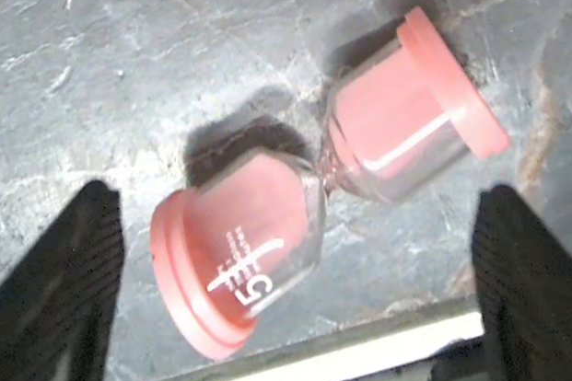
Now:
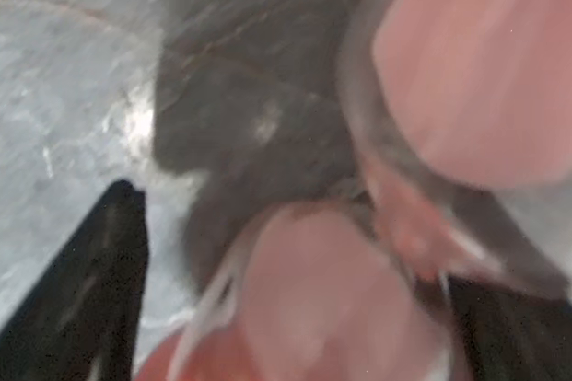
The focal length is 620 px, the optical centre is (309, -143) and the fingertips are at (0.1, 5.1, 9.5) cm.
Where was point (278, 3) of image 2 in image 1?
[267, 16]
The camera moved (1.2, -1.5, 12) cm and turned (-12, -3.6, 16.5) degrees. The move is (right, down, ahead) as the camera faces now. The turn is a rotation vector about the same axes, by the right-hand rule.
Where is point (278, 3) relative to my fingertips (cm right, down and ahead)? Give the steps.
In image 1: (267, 16)
Lens distortion: small, but non-square pixels can throw off triangulation
Estimated depth: about 9.6 cm
Right of the camera: about -0.5 cm
Down from the camera: about 2.1 cm
From the fingertips = (right, down, depth) - fingertips = (-0.5, 2.1, 9.6) - (0.1, 5.1, 9.5) = (-0.6, -3.0, 0.1) cm
Would the fingertips close on that exact spot? no
